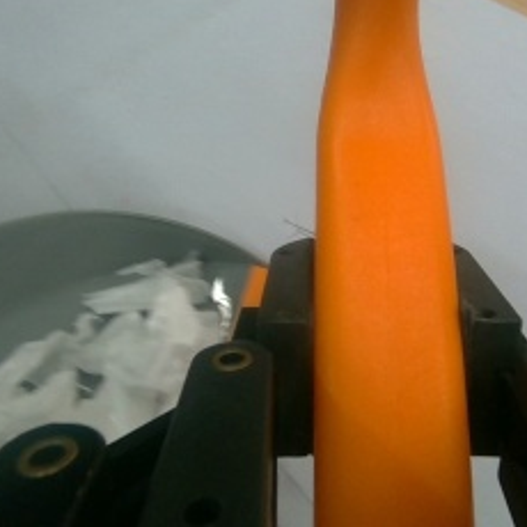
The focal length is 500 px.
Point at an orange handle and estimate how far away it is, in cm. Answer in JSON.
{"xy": [388, 379], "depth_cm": 7.5}
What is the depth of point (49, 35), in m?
0.33
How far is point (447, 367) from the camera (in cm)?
7.6
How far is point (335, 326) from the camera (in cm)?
7.9
